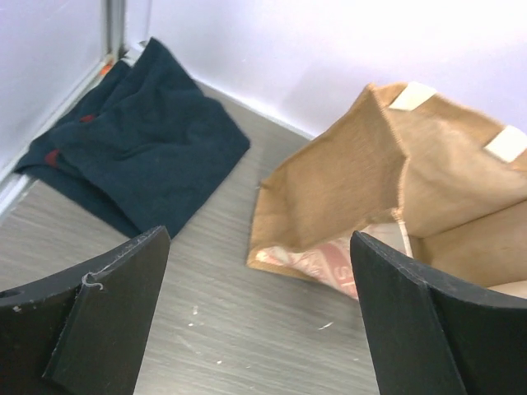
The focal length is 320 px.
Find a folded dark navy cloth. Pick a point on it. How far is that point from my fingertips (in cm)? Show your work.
Where the fingertips would meet: pixel (258, 235), depth ≈ 14.9 cm
Folded dark navy cloth: pixel (132, 148), depth ≈ 42.1 cm
Forward = object depth - fingertip depth = 42.1 - 14.9 = 27.2 cm
Right of the fingertips ≈ -16.9 cm
Down from the fingertips ≈ -8.3 cm
Straight-line distance = √(forward² + right² + down²) = √(27.2² + (-16.9)² + (-8.3)²) = 33.1 cm
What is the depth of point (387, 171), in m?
0.291
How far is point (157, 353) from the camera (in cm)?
35.9
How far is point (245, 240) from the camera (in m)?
0.465
